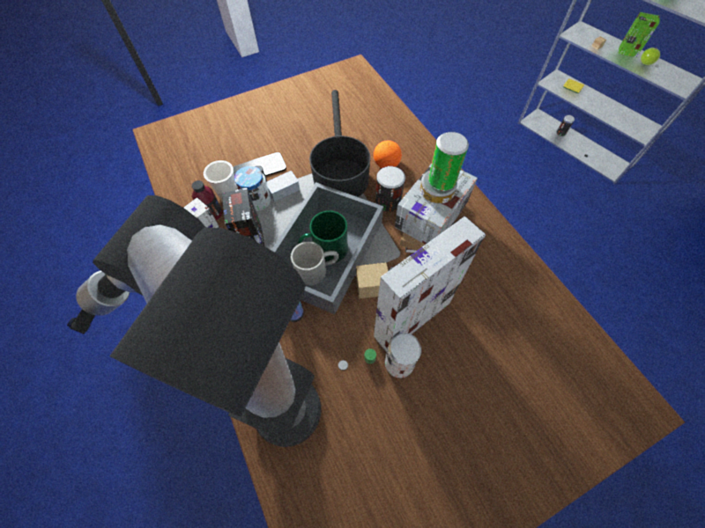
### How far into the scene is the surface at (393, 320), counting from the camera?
0.722 m

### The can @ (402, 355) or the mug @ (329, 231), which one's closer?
the can

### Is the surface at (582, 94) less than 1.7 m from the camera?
nope

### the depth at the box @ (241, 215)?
0.893 m

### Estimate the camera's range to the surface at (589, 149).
2.376 m

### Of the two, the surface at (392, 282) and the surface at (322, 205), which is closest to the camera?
the surface at (392, 282)

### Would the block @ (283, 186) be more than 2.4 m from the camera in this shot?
nope

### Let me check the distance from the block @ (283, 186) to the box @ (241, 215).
0.236 m

